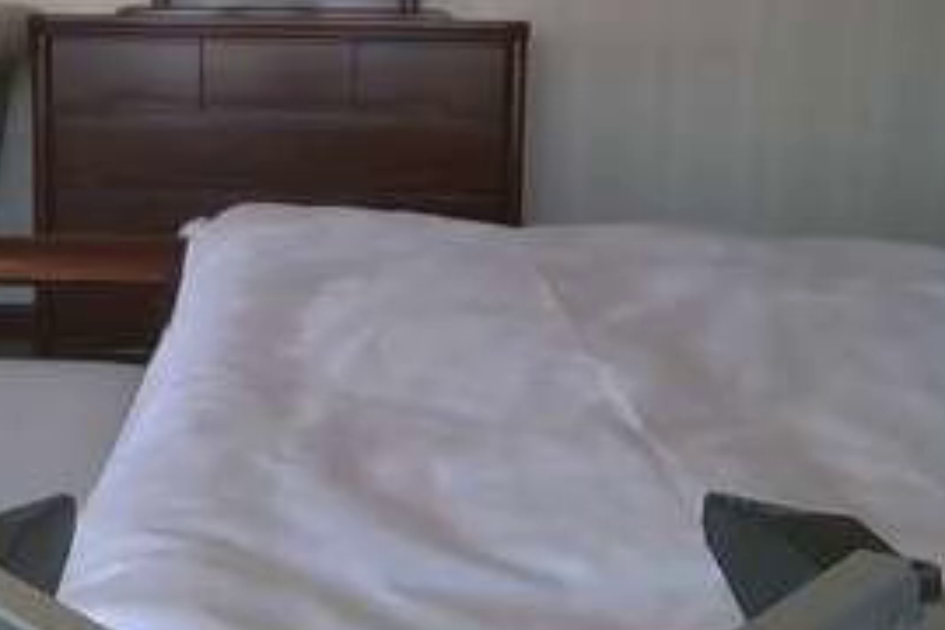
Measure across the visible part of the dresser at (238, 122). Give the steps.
Actual size ≈ 113.7 cm
Endpoints: (36, 122), (523, 122)
Size in the image = 523 - 36 = 487 px
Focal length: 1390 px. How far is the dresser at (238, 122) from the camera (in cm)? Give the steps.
Depth = focal length * actual size / size in the image = 1390 * 113.7 / 487 = 324.5 cm
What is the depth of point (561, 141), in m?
3.716
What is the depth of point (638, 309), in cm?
116.8
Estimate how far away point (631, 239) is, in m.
1.541
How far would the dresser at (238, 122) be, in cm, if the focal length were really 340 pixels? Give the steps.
Depth = focal length * actual size / size in the image = 340 * 113.7 / 487 = 79.4 cm
